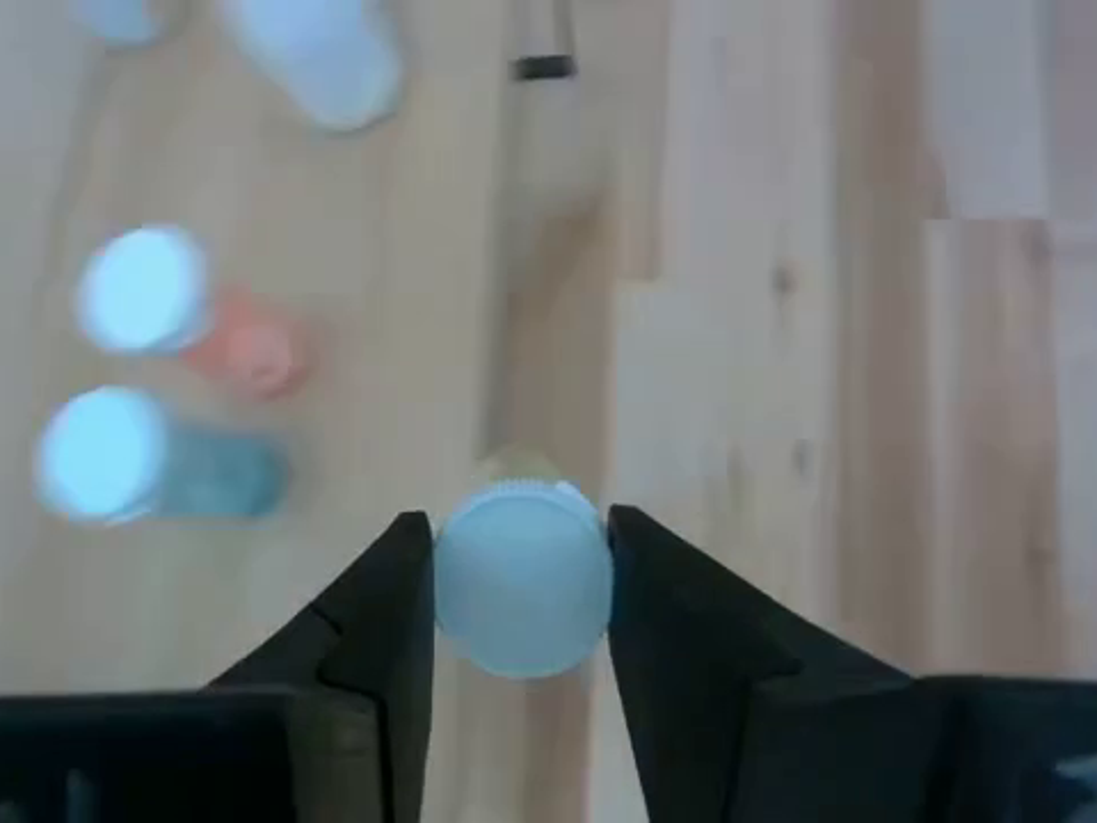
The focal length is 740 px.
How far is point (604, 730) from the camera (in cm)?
31.0
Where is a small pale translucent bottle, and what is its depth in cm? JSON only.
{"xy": [321, 44], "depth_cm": 18.9}
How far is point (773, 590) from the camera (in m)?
0.304
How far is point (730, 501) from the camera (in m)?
0.314
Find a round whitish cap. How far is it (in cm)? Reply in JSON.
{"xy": [142, 289], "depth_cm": 15.4}
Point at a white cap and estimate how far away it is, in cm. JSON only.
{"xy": [522, 556], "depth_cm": 9.8}
